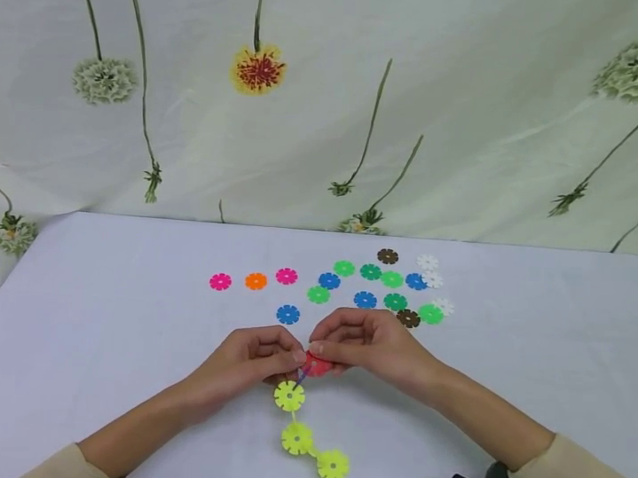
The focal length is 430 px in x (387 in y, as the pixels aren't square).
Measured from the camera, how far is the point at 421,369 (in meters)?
0.453

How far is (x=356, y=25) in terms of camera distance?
431 mm

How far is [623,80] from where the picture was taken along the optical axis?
0.513 meters

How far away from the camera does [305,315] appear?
61.5 centimetres

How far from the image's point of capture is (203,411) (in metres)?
0.427

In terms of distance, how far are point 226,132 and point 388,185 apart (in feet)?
0.796

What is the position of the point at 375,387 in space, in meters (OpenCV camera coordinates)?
(0.063, 0.191, 0.522)

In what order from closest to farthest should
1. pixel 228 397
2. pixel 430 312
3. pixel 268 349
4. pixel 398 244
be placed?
pixel 228 397 < pixel 268 349 < pixel 430 312 < pixel 398 244

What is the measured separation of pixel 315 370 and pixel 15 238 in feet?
1.826

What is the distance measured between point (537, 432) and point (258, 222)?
47.6cm

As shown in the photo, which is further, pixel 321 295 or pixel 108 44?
pixel 321 295

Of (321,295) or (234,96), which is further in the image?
(321,295)

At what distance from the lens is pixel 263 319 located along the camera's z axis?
60.8cm

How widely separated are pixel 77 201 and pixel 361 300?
1.631ft

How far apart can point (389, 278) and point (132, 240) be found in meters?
0.422

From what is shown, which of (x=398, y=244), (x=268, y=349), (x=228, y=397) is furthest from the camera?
(x=398, y=244)

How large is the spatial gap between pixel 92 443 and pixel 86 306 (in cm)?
27.1

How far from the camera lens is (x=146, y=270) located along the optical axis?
649 millimetres

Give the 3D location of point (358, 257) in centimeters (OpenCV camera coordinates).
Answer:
(6.0, 3.2, 70.1)

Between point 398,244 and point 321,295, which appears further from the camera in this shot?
point 398,244

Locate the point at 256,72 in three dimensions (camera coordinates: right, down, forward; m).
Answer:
(-0.073, -0.219, 0.491)

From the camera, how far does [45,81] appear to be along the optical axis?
18.54 inches

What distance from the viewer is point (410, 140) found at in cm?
54.1
